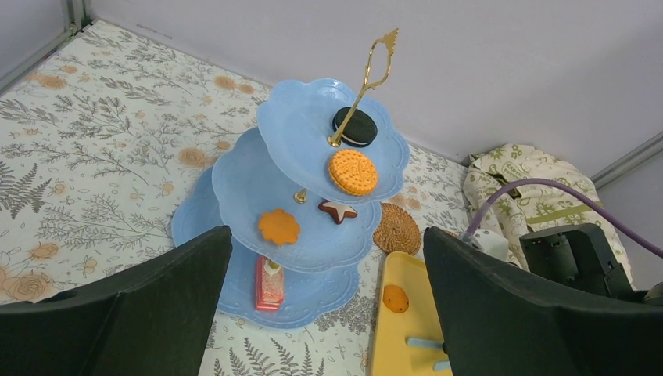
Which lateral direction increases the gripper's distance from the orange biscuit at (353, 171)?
left

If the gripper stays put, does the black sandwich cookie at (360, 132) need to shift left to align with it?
yes

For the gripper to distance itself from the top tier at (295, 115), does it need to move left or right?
right

